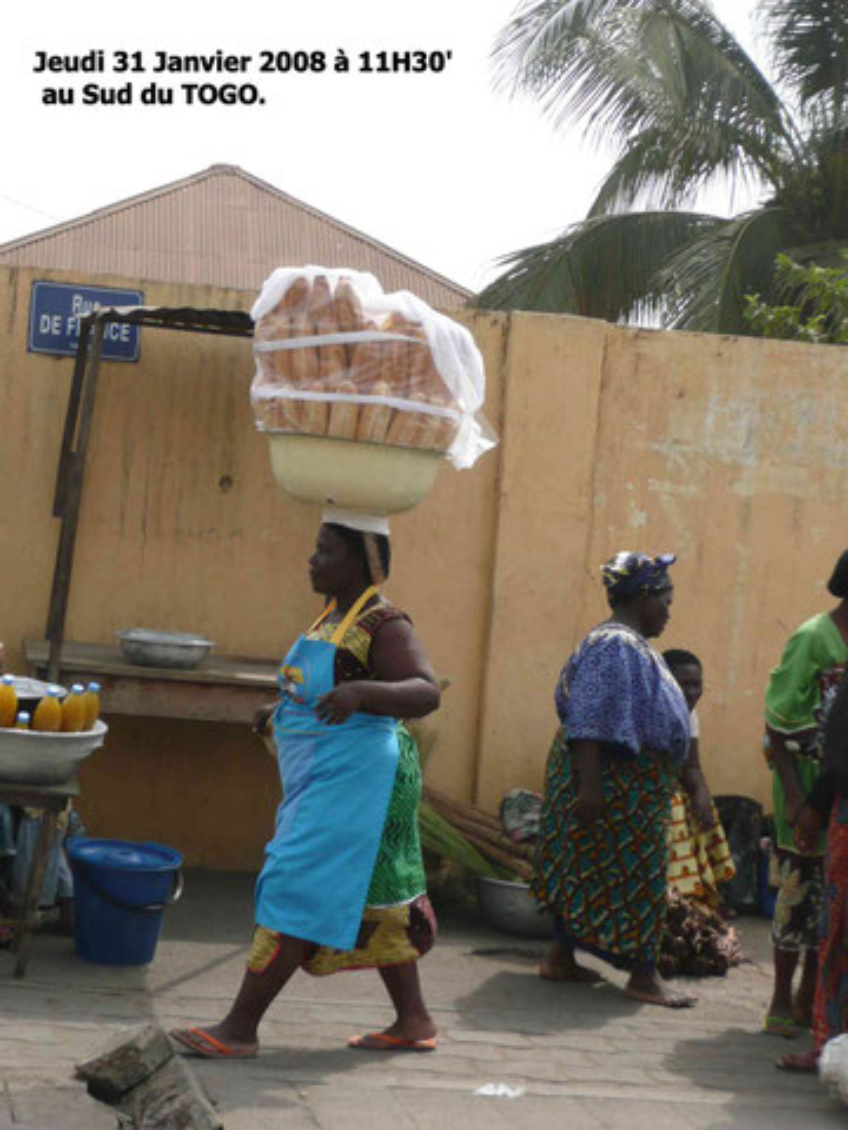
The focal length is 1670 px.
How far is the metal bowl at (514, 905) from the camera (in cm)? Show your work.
Edges: (481, 915), (549, 915)
Real span ≈ 28.1 cm
Span in pixels = 549 - 481 = 68 px
Distance = focal length × real span / span in pixels = 1670 × 28.1 / 68 = 690.1 cm
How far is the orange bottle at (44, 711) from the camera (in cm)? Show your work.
Edges: (51, 691), (51, 733)
Real span ≈ 13.7 cm
Span in pixels = 733 - 691 = 42 px
Distance = focal length × real span / span in pixels = 1670 × 13.7 / 42 = 544.7 cm
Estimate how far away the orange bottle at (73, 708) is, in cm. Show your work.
Edges: (74, 685), (71, 732)
Real span ≈ 15.8 cm
Span in pixels = √((74 - 71)² + (732 - 685)²) = 47 px
Distance = focal length × real span / span in pixels = 1670 × 15.8 / 47 = 561.4 cm
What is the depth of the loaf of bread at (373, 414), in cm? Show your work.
Edges: (376, 391), (375, 443)
Real span ≈ 17.5 cm
Span in pixels = √((376 - 375)² + (443 - 391)²) = 52 px
Distance = focal length × real span / span in pixels = 1670 × 17.5 / 52 = 562.0 cm
